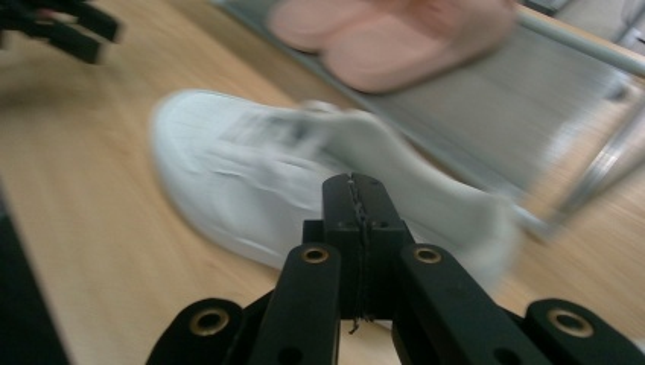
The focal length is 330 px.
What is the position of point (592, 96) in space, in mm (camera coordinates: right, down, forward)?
(277, -87, 336)

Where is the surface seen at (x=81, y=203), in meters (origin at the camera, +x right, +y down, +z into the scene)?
(-0.203, 0.018, 0.277)

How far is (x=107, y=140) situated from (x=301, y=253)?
31.9cm

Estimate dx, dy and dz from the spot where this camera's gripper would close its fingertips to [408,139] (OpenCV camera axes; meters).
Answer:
(0.071, -0.046, 0.194)

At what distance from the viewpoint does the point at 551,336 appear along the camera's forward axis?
52 millimetres

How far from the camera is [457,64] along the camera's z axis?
363 millimetres

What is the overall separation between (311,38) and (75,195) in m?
0.271

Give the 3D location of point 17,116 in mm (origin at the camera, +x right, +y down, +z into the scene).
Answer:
(-309, -67, 334)

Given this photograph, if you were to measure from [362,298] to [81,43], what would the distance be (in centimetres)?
33.2

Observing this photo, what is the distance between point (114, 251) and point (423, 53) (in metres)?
0.329

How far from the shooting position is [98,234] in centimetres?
26.1

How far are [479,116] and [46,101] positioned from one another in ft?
1.462

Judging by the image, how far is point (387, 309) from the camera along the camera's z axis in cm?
7.8

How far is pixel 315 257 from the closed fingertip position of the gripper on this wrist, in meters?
0.042

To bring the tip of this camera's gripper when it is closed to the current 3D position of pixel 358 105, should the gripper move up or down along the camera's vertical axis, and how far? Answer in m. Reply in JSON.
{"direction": "up", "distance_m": 0.084}

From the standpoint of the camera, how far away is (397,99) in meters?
0.336

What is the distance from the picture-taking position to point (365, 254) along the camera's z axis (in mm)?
79

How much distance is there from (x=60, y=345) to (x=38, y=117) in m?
0.228

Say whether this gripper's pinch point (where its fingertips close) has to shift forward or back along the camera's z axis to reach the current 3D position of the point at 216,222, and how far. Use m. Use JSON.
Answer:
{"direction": "forward", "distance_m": 0.125}

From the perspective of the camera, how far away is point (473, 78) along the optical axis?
35.2 centimetres

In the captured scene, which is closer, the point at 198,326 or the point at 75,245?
the point at 198,326

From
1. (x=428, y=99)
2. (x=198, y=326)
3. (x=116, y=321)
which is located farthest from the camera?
(x=428, y=99)

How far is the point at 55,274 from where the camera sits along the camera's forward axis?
24.4 centimetres

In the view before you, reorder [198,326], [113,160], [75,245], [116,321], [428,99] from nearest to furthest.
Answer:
[198,326] < [116,321] < [75,245] < [113,160] < [428,99]

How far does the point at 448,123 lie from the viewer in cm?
31.7

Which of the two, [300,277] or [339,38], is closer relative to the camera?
[300,277]
